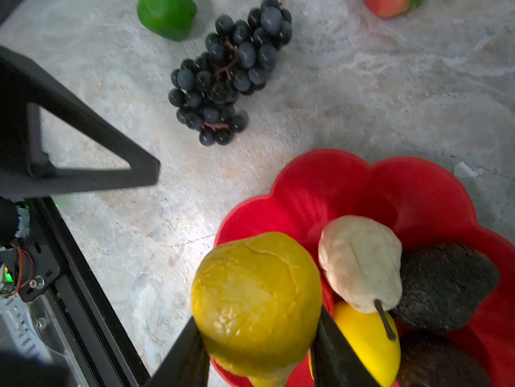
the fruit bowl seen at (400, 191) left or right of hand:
right
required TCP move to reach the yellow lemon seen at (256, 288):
left by 0.1 cm, up by 3.0 cm and back by 1.3 cm
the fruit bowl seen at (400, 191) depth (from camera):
19.2 cm
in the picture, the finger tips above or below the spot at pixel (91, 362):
above
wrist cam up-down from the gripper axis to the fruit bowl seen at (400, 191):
up by 0.2 cm
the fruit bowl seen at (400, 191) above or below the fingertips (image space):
above
